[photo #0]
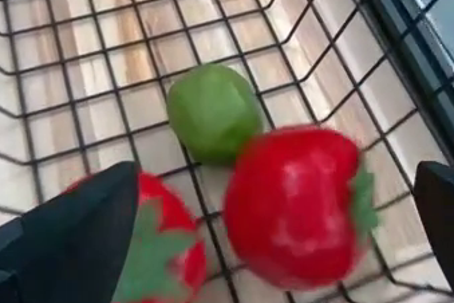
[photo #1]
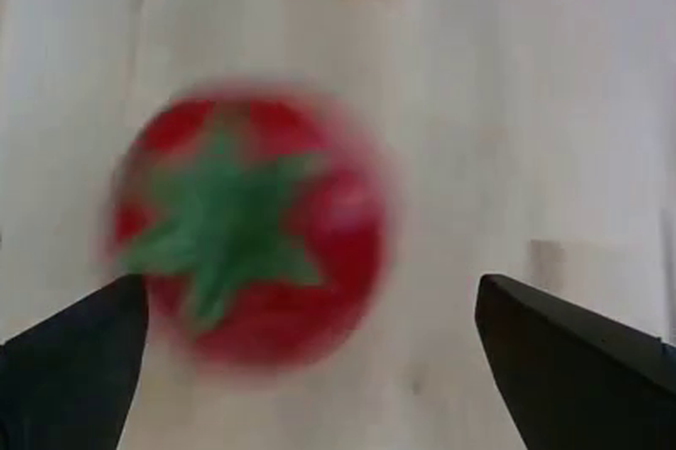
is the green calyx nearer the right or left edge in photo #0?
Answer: right
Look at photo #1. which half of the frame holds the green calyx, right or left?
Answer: left
